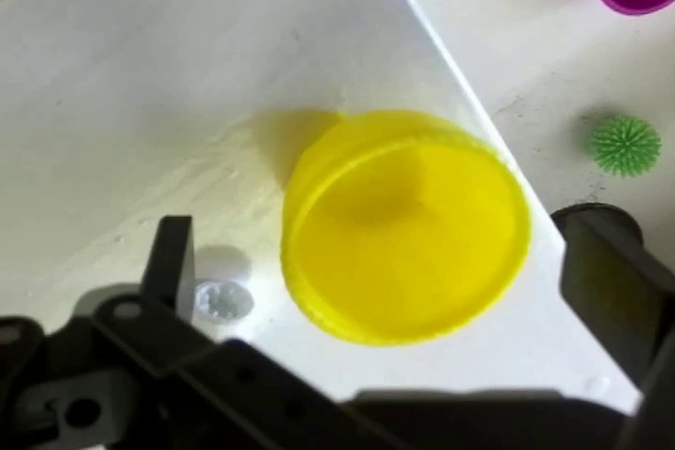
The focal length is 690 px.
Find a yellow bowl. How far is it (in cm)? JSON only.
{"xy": [404, 216], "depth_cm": 16.9}
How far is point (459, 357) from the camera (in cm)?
22.3
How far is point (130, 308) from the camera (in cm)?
11.5
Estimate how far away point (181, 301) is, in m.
0.132
